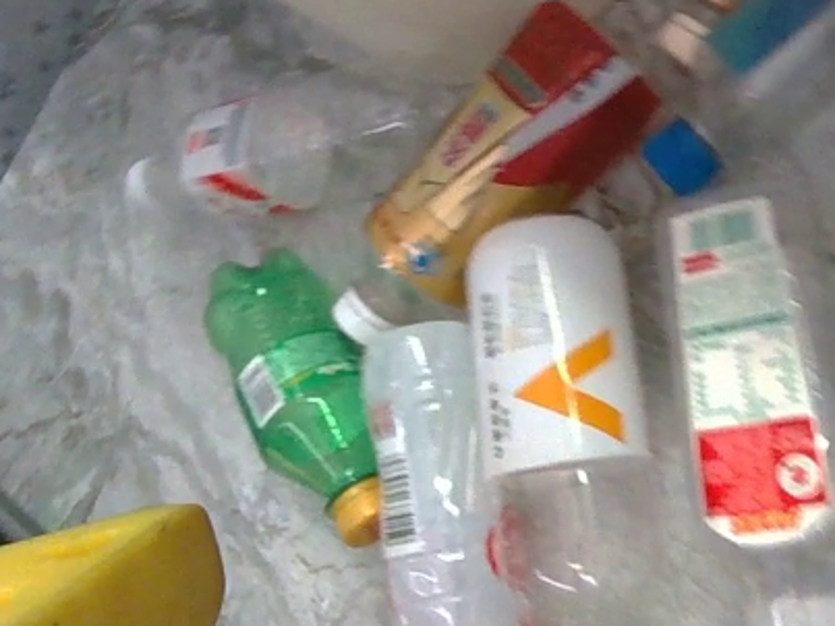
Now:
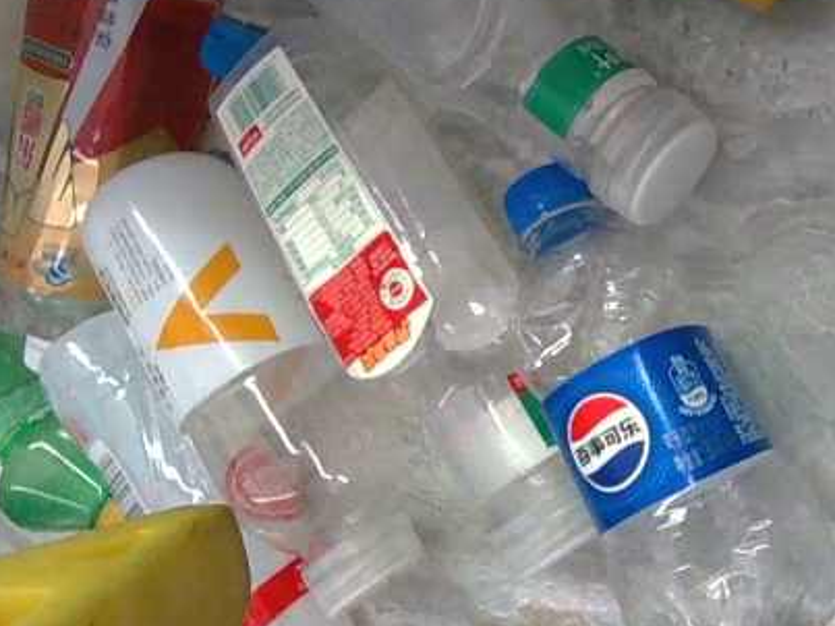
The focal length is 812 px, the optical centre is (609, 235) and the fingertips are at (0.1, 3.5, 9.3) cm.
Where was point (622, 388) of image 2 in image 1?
out of view
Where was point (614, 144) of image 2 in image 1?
out of view
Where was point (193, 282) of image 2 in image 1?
[570, 352]
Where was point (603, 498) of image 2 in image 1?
out of view
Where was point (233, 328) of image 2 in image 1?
[588, 411]
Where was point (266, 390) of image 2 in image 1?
[595, 485]
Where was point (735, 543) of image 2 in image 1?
out of view
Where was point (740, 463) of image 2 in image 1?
out of view
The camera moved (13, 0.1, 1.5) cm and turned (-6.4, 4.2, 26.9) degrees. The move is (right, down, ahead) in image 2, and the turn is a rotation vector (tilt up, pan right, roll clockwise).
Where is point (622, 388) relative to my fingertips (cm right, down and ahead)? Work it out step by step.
Match in image 1: out of view, so can't triangulate
Depth ≈ 22.3 cm
Right of the camera = (x - centre x) × depth / focal length = (622 - 609) × 22.3 / 812 = 0.4 cm
Down from the camera = (y - centre y) × depth / focal length = (388 - 235) × 22.3 / 812 = 4.2 cm
From the fingertips = (right, down, depth) - fingertips = (0.4, 4.2, 22.3) - (0.1, 3.5, 9.3) = (0.3, 0.7, 13.0) cm
Between the fingers? no
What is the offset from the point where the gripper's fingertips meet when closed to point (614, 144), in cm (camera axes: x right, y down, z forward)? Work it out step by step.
Match in image 1: out of view, so can't triangulate
Depth ≈ 24.0 cm
Right of the camera = (x - centre x) × depth / focal length = (614 - 609) × 24.0 / 812 = 0.1 cm
Down from the camera = (y - centre y) × depth / focal length = (144 - 235) × 24.0 / 812 = -2.7 cm
From the fingertips = (right, down, depth) - fingertips = (0.1, -2.7, 24.0) - (0.1, 3.5, 9.3) = (0.0, -6.2, 14.7) cm
Between the fingers? no
